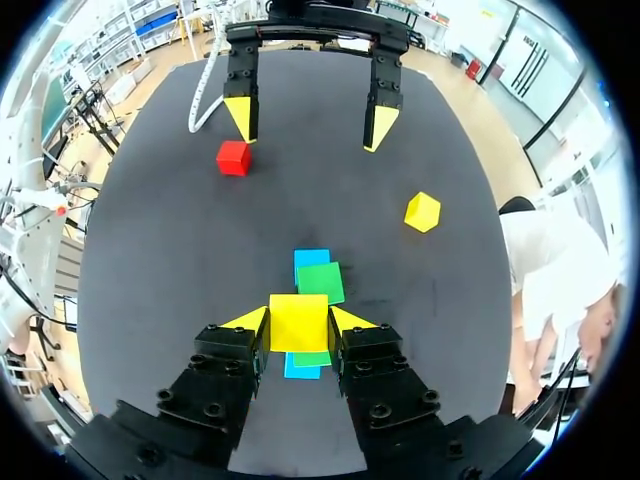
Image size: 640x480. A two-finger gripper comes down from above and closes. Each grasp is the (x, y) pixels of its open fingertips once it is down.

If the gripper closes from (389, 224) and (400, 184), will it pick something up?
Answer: No

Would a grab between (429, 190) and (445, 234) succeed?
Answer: No

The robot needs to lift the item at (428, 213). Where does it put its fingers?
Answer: [[411, 192], [427, 238]]

